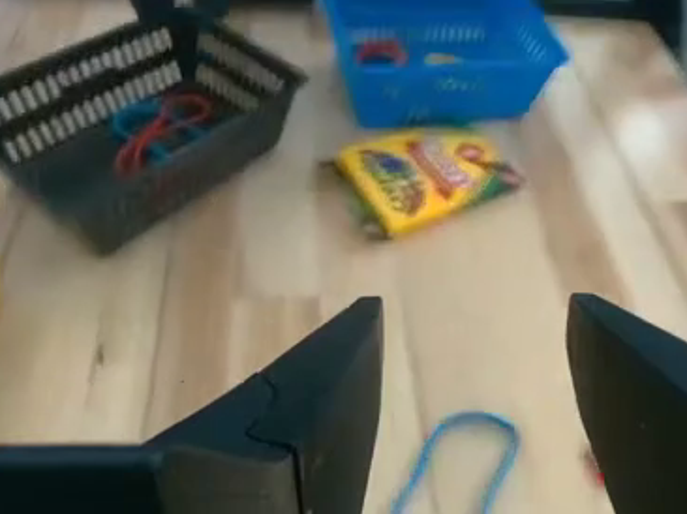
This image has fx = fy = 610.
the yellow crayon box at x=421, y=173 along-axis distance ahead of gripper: 10.6 inches
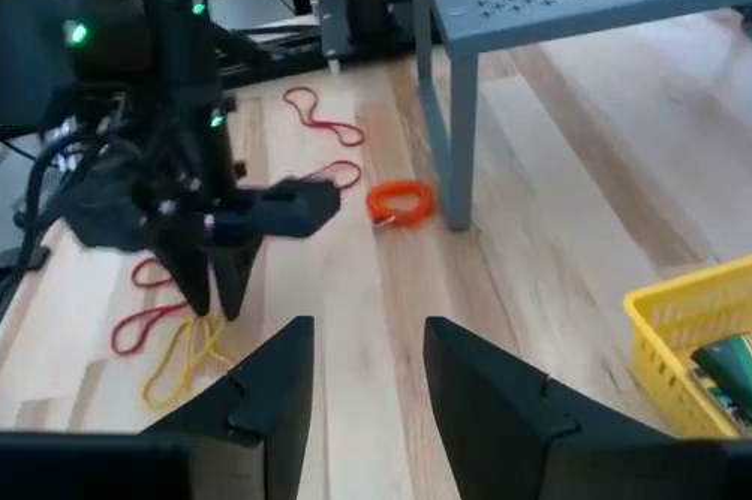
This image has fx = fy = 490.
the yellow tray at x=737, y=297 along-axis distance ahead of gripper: 5.0 inches
